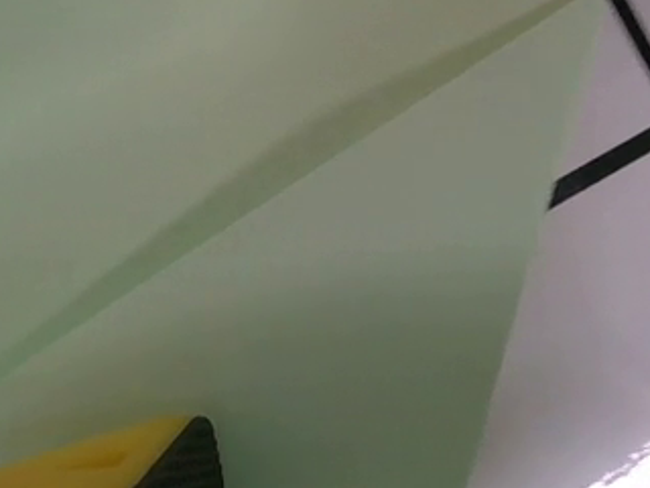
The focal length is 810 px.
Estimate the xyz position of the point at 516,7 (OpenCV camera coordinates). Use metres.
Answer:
(0.021, -0.026, 0.084)

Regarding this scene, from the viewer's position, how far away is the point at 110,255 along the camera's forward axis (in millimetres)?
103

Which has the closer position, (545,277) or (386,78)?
(386,78)

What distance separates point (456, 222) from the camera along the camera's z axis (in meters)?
0.09

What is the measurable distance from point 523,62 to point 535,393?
0.238 ft

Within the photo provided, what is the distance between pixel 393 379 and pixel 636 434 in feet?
0.22

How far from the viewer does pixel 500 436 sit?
0.14 m

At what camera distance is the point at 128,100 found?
0.10 m

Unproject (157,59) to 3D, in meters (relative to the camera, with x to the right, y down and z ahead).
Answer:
(-0.020, -0.022, 0.098)

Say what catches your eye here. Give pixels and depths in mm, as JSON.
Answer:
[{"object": "paper", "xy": [189, 78], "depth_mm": 98}]

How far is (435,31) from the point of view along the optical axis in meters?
0.09

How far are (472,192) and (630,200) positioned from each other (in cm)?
6.6

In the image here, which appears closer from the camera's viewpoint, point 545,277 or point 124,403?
point 124,403

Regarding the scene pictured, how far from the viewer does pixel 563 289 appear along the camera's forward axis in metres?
0.14

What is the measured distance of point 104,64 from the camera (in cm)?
10.0

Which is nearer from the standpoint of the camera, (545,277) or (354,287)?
(354,287)

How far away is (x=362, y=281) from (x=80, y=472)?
0.112 feet

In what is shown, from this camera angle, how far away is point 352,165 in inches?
3.57
